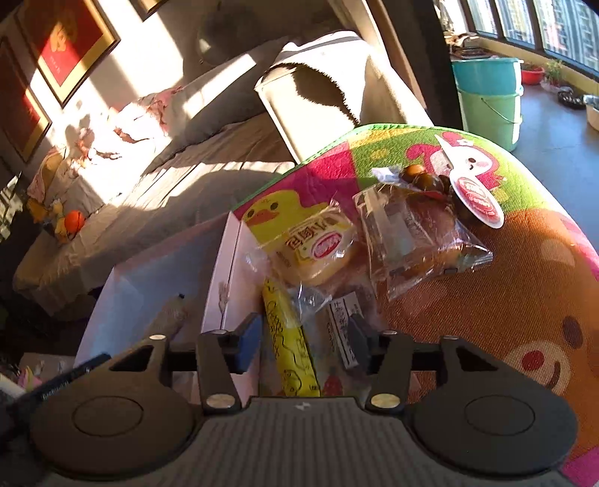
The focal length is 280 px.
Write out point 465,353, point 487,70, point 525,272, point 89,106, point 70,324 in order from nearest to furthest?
point 465,353 → point 525,272 → point 487,70 → point 89,106 → point 70,324

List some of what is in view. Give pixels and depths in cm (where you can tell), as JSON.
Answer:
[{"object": "colourful cartoon mat", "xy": [487, 300], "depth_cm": 16.0}, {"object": "long yellow packet", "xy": [285, 330], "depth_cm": 18.6}, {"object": "yellow bread pack", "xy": [318, 247], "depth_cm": 20.6}, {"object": "clear cake pack", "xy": [416, 240]}, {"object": "printed label", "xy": [339, 330], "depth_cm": 18.9}, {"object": "box", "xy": [221, 270], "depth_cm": 20.3}]

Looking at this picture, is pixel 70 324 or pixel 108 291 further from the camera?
pixel 70 324

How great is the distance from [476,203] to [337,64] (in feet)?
1.321

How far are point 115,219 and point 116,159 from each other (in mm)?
520

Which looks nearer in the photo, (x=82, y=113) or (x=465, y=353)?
(x=465, y=353)

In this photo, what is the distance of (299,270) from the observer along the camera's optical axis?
202 millimetres

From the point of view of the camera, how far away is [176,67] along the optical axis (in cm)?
112.4

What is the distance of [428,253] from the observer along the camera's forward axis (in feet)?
0.551

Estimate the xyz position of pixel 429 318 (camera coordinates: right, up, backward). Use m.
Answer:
(0.087, -0.045, -0.175)

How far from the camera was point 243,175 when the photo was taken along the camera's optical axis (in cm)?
68.9

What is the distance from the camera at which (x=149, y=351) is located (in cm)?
7.7

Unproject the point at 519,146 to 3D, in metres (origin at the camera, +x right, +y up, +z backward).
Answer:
(1.047, 0.513, -0.976)

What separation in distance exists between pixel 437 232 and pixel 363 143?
0.246 meters

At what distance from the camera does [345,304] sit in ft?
0.667

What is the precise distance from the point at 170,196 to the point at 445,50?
1.161 meters

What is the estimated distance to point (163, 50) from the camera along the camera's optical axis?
3.443 feet

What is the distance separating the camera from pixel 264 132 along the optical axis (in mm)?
827
